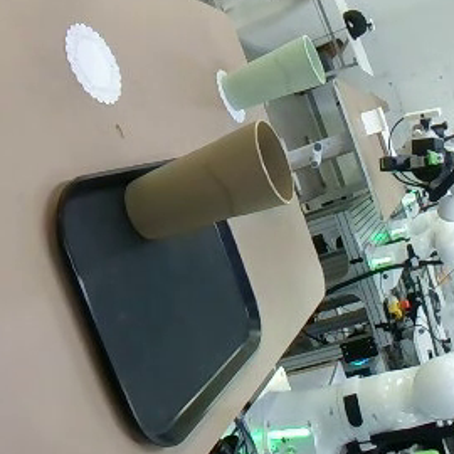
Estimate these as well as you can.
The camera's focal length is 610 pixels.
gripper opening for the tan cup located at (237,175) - 0.069 m
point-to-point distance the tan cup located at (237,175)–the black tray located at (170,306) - 0.172 m
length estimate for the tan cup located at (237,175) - 0.169 m
